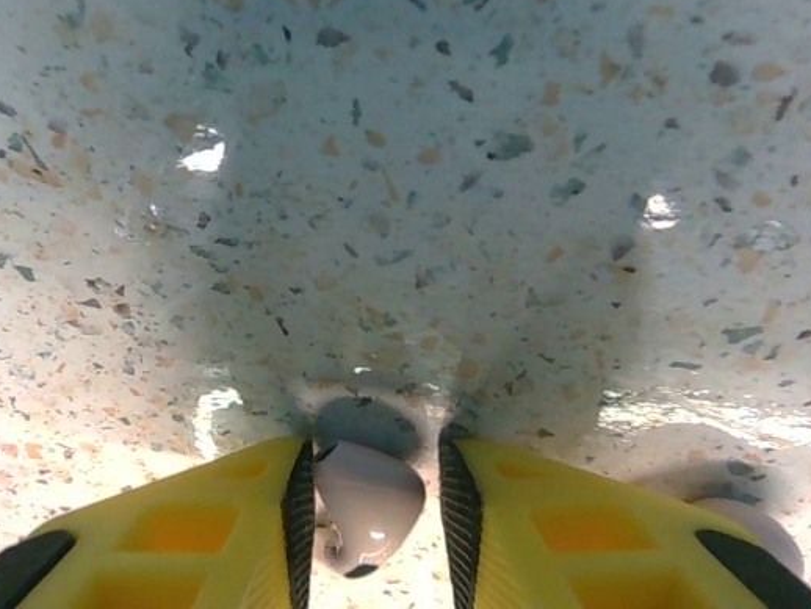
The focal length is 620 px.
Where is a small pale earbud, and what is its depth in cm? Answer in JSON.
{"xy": [373, 495], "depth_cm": 8.1}
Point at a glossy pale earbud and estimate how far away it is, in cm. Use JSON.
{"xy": [769, 529], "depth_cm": 8.2}
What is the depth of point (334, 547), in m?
0.093
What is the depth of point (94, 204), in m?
0.072
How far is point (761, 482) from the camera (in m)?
0.086
